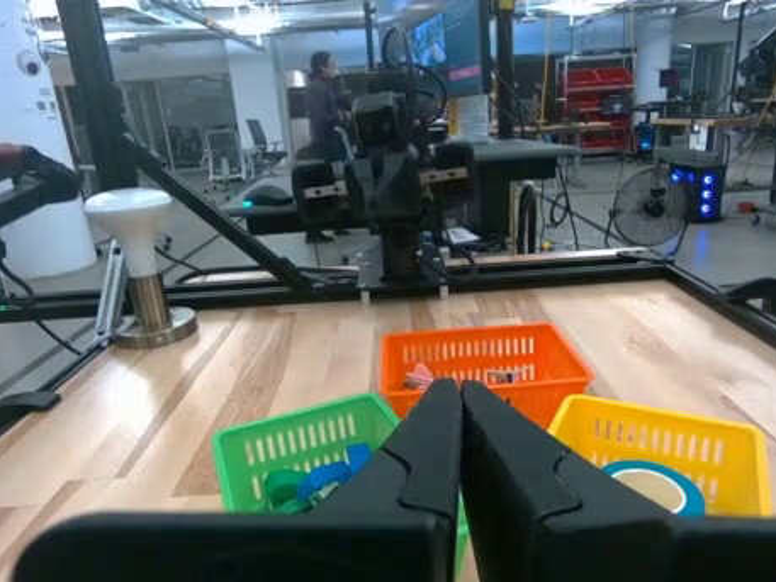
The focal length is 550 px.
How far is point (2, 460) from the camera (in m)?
0.44
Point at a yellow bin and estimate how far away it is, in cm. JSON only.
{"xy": [615, 431], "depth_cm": 35.4}
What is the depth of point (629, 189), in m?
3.40
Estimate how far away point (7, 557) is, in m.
0.34
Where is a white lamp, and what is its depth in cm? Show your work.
Pixel: (128, 211)
Edge pixels: (124, 189), (157, 345)
Apparent size = √((157 − 124)² + (345 − 189)²) = 159 px
Real size ≈ 18.2 cm
Distance = focal length × real size / apparent size = 550 × 18.2 / 159 = 63.0 cm
